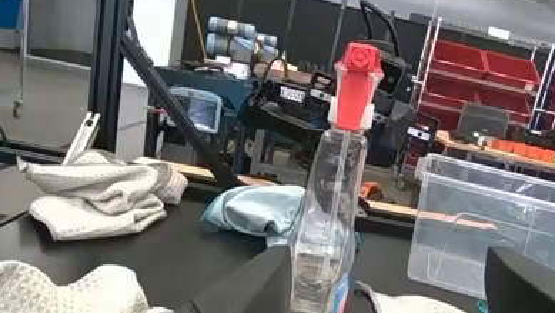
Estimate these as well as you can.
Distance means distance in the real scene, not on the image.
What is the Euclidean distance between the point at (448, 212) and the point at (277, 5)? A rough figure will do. ~428 centimeters
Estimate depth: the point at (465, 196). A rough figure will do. ~53 centimeters
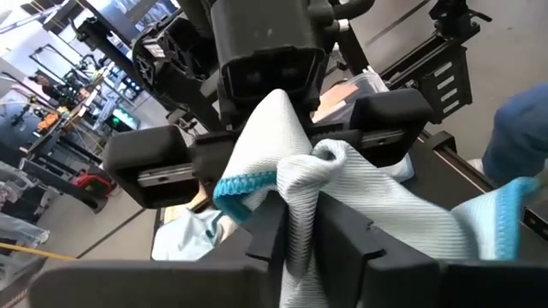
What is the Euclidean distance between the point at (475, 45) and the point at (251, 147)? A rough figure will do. ~207 centimeters
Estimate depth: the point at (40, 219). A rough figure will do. ~476 centimeters
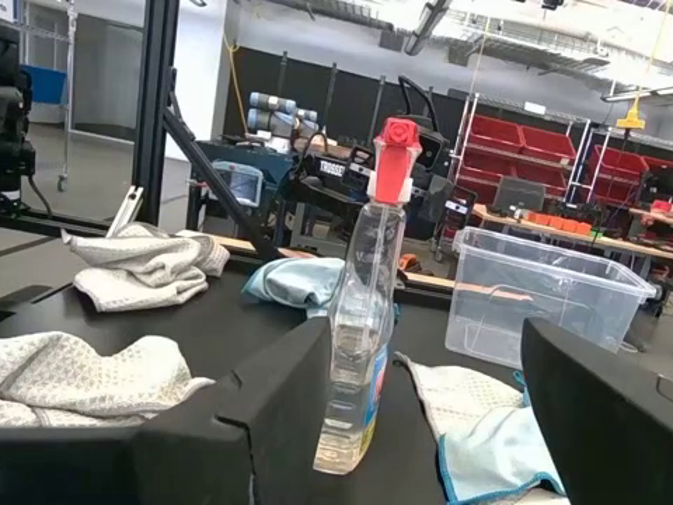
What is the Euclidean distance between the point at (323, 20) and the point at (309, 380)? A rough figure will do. ~575 centimeters
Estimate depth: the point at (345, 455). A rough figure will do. ~34 centimeters
